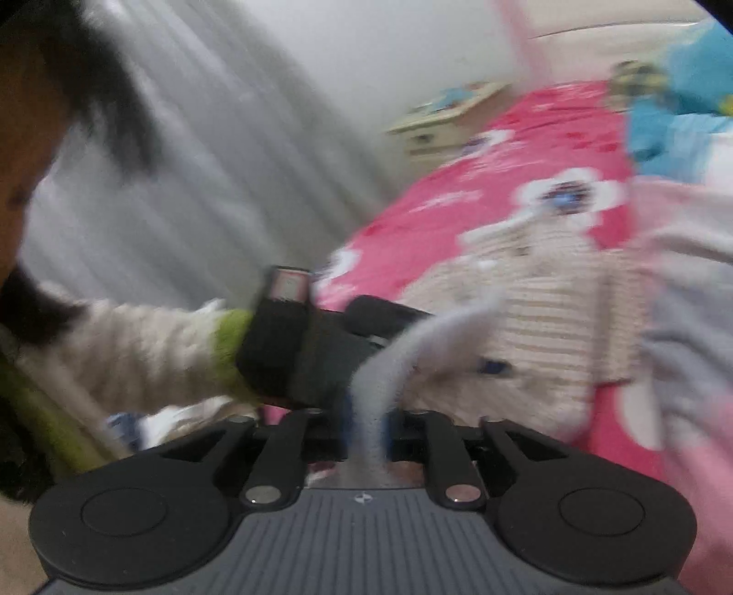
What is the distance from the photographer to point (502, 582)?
3.7 centimetres

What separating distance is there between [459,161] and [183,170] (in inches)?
45.13

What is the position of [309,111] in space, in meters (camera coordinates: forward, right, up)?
(1.420, -0.261, 0.976)

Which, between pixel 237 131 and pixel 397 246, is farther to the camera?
pixel 237 131

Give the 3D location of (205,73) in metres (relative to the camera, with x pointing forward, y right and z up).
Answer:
(1.129, -0.706, 1.083)

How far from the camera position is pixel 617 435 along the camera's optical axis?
24.8 centimetres

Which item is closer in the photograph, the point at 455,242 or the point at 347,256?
the point at 455,242

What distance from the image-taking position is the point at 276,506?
55 mm

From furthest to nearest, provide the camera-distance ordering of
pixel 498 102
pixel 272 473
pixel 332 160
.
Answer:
pixel 332 160 > pixel 498 102 > pixel 272 473

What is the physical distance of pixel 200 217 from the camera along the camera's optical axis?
54.40 inches

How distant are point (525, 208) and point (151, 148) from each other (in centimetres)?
146.2

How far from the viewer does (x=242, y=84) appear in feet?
4.018

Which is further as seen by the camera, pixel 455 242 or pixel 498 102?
pixel 498 102

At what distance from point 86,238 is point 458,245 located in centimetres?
156.7

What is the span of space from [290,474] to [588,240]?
52.6 centimetres

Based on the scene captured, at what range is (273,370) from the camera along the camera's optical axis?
201 mm

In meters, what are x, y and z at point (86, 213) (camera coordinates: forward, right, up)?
(1.132, -1.261, 0.464)

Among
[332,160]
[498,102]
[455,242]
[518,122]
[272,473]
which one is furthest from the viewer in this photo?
[332,160]

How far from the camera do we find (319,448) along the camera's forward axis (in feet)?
0.295

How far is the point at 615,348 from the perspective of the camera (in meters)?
0.297

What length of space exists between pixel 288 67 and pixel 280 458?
5.793 feet

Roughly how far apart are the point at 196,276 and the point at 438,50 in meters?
1.563

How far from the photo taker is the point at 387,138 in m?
1.546
